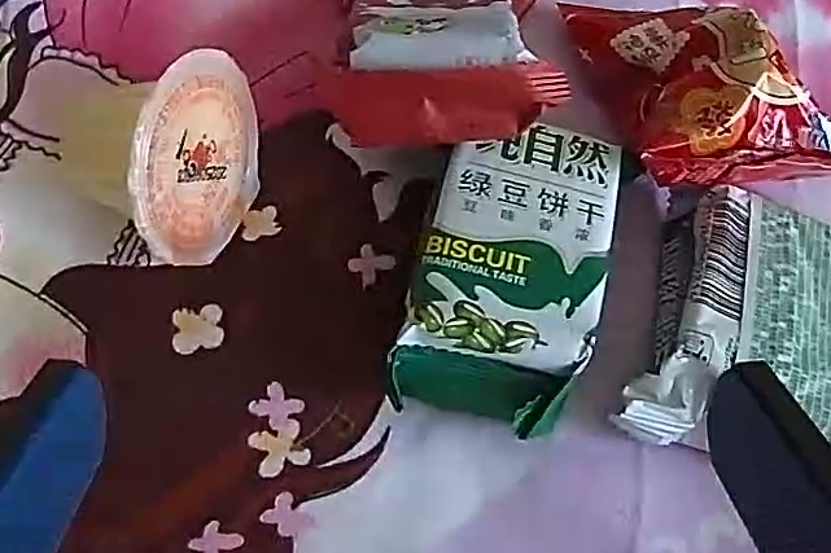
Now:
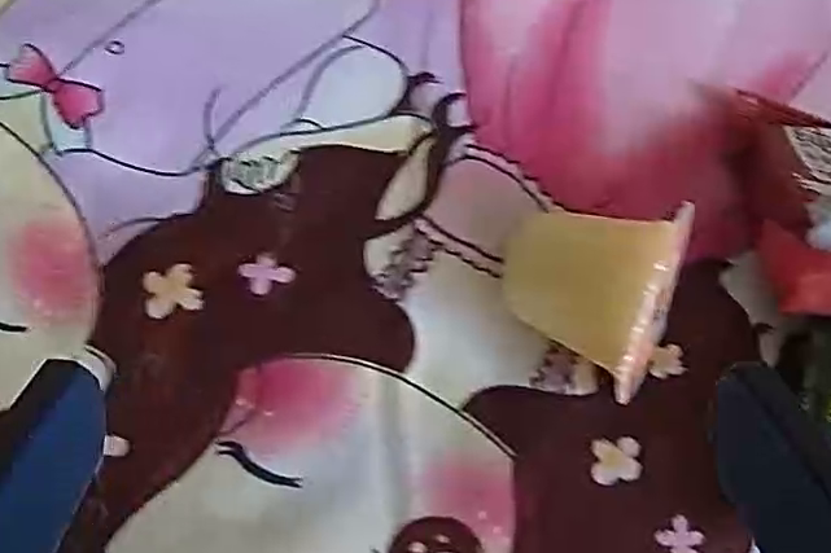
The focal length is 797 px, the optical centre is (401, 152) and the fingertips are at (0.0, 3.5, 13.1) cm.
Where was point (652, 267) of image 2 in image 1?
[144, 123]
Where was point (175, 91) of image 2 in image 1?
out of view
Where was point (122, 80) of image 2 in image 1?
out of view
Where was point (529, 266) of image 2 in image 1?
[73, 145]
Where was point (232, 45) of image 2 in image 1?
out of view
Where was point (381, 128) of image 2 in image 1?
out of view
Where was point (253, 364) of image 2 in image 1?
out of view
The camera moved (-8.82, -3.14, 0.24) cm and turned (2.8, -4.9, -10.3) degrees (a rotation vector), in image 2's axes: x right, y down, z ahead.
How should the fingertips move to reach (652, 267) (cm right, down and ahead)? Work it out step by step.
Match in image 1: (144, 123)
Lens distortion: small
Corrected for the turn = (144, 123) rotated by (-2.8, 4.9, 10.3) degrees = (223, 124)
Parallax in x = 223 − 652 = -429 px
Pixels from centre = 223 − 401 = -178 px
Depth = (focal length × move right − pixels from centre × move ahead) ÷ parallax = (797 × (-8.82) − (-178) × 0.24) ÷ (-429) = (-7029.54 − (-42.72)) ÷ (-429) = -6986.82 ÷ (-429) = 16.3 cm
Right of the camera ≈ 5.4 cm
Down from the camera ≈ 2.5 cm
Offset = (right, down, depth) − fingertips = (5.4, 2.5, 16.3) − (0.0, 3.5, 13.1) = (5.4, -1.0, 3.2) cm
If I closed now, would that point be between the fingertips? no
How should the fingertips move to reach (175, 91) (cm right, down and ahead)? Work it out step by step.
Match in image 1: out of view, so can't triangulate
Depth by eye ≈ 19.0 cm
Right of the camera = (x − centre x) × depth ÷ focal length = (175 − 401) × 19.0 ÷ 797 = -5.4 cm
Down from the camera = (y − centre y) × depth ÷ focal length = (91 − 152) × 19.0 ÷ 797 = -1.5 cm
Offset = (right, down, depth) − fingertips = (-5.4, -1.5, 19.0) − (0.0, 3.5, 13.1) = (-5.4, -5.0, 5.9) cm
If I closed now, would that point be between the fingertips? no
